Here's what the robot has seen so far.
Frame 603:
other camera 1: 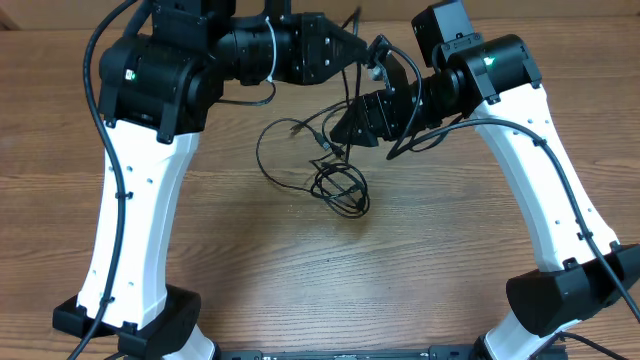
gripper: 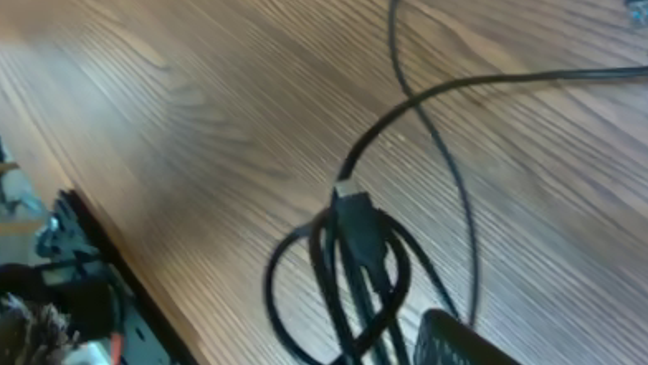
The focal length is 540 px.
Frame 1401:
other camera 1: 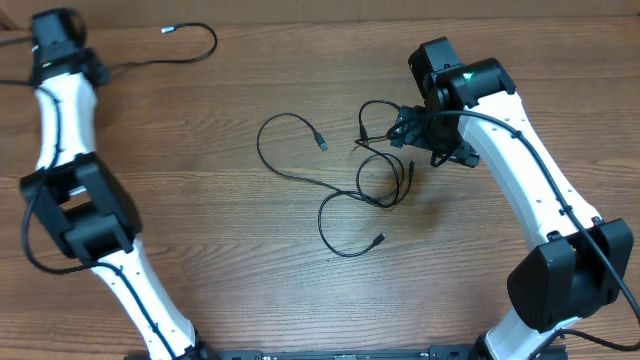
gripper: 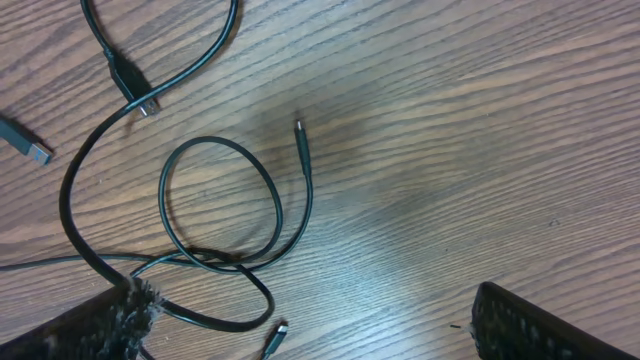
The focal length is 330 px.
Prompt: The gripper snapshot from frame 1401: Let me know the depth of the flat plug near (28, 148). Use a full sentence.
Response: The flat plug near (28, 148) sits 9.1 inches from the camera.

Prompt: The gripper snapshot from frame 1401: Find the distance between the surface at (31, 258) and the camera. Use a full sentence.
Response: By my estimate, the surface at (31, 258) is 10.3 inches from the camera.

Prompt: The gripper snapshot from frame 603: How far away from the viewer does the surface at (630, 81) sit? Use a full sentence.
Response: The depth at the surface at (630, 81) is 12.4 inches.

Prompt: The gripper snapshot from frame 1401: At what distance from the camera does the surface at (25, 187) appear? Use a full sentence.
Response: The depth of the surface at (25, 187) is 9.7 inches.

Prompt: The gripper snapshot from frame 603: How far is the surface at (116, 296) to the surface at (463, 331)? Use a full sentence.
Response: The 3D distance between the surface at (116, 296) and the surface at (463, 331) comes to 19.6 inches.

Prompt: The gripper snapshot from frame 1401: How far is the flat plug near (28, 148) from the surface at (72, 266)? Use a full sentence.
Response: From the flat plug near (28, 148) to the surface at (72, 266) it is 3.9 inches.

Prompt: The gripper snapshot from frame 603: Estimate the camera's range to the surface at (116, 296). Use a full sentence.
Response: The surface at (116, 296) lies at roughly 20.5 inches from the camera.

